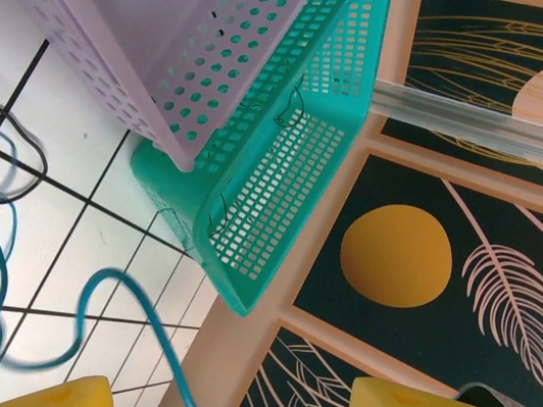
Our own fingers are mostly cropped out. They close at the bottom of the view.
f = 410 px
(1) Is the teal basket at (237, 211) left or right of the gripper, and by how much?
Solution: 1.3 cm right, more or less.
(2) What move in the gripper's own frame would carry the fingertips to the lilac basket at (170, 65)?
Solution: Estimate: 4.5 cm left, 6.0 cm up and 27.4 cm forward.
(3) how much further does the gripper need to advance to be level with the teal basket at (237, 211)
Solution: Roughly 43.0 cm.
